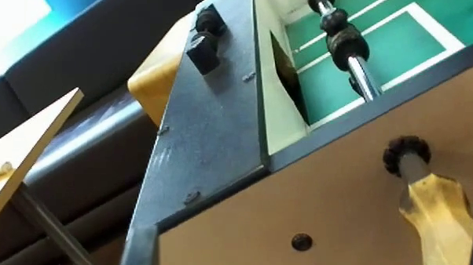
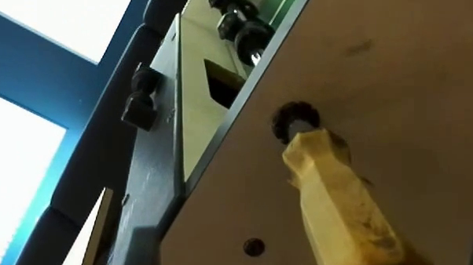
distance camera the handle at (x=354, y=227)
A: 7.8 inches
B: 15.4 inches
A
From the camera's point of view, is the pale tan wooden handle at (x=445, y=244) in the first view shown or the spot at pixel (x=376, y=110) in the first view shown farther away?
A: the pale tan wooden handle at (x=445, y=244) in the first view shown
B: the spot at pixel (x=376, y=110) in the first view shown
B
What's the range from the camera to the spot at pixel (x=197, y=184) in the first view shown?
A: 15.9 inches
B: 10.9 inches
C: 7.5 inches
A
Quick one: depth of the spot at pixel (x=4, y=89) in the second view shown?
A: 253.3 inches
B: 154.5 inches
B
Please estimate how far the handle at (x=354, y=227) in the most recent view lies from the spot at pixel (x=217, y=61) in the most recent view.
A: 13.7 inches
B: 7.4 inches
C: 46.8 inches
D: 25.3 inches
D
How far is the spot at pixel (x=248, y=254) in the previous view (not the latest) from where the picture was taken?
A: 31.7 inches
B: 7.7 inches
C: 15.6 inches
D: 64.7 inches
C
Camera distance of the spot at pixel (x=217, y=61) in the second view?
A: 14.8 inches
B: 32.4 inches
B
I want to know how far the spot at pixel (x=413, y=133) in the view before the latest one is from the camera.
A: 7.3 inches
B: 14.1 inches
B
